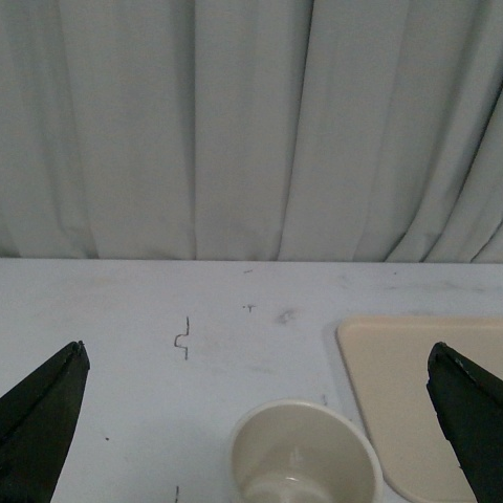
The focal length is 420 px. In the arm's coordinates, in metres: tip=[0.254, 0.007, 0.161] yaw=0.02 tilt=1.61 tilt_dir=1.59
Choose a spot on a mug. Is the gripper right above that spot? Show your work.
Mug: at (304, 456)
Going straight down, the gripper lands: below the image
Offset right in the image ≈ 0.067 m
Offset up in the image ≈ 0.129 m
Image right, in the arm's axes = (cos(yaw), sin(yaw)) = (cos(0.02), sin(0.02)) = (1.000, 0.020)
Image up, in the arm's axes = (-sin(yaw), cos(yaw)) = (-0.020, 1.000)
Move = offset right × image right + offset up × image up = 0.067 × (1.000, 0.020) + 0.129 × (-0.020, 1.000) = (0.064, 0.130) m
Goal = tip + move = (0.254, 0.007) + (0.064, 0.130) = (0.318, 0.137) m
Distance to move = √(0.064² + 0.130²) = 0.145 m
Lined up (within 0.02 m)? 0.145 ≥ 0.02, so no
